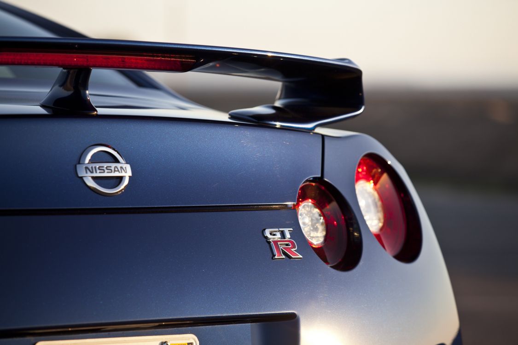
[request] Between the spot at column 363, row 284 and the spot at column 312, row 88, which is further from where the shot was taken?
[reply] It would be the spot at column 312, row 88.
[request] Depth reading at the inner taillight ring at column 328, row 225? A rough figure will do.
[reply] 5 ft from the camera.
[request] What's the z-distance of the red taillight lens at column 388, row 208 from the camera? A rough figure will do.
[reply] The depth is 5 ft.
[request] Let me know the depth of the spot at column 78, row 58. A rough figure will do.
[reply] Depth: 4 ft.
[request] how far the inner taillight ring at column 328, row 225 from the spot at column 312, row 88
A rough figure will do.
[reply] Around 1 ft, point to point.
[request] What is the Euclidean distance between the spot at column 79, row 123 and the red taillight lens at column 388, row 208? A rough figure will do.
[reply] roughly 2 ft
